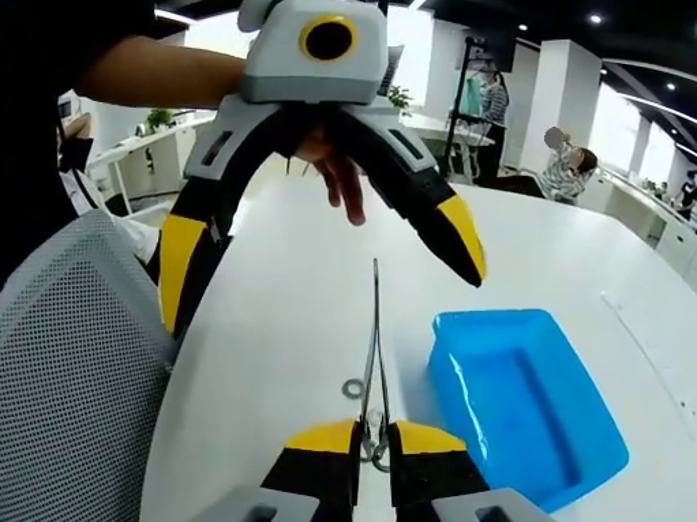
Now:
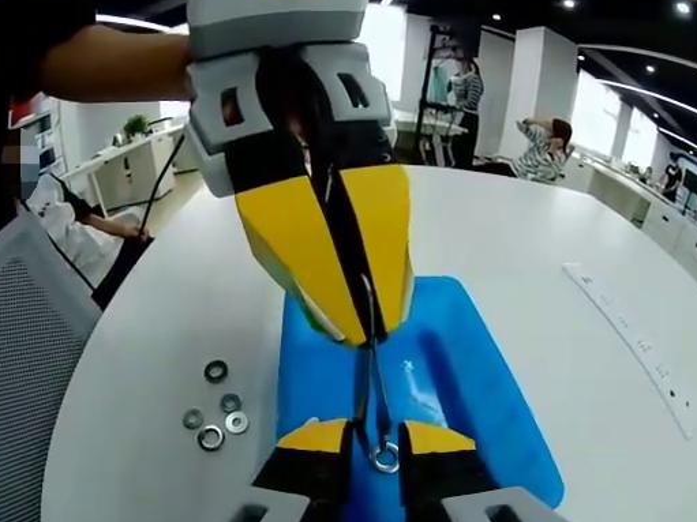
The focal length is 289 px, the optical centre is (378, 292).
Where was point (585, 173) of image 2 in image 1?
[605, 189]
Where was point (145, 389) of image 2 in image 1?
[275, 409]
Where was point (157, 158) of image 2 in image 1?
[180, 151]
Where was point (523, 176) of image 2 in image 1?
[548, 192]
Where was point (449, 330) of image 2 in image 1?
[539, 351]
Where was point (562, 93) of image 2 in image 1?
[585, 105]
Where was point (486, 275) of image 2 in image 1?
[548, 302]
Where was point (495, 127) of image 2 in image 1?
[517, 136]
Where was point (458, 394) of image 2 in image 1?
[547, 399]
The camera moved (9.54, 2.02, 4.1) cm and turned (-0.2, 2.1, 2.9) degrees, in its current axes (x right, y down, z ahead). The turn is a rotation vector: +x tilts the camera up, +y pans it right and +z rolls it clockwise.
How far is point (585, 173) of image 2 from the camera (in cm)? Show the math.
Same point in image 1: (605, 189)
Lens distortion: too large to triangulate
Depth ≈ 215.2 cm
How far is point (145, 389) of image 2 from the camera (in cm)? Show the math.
Same point in image 1: (275, 409)
Lens distortion: too large to triangulate
Depth ≈ 15.7 cm
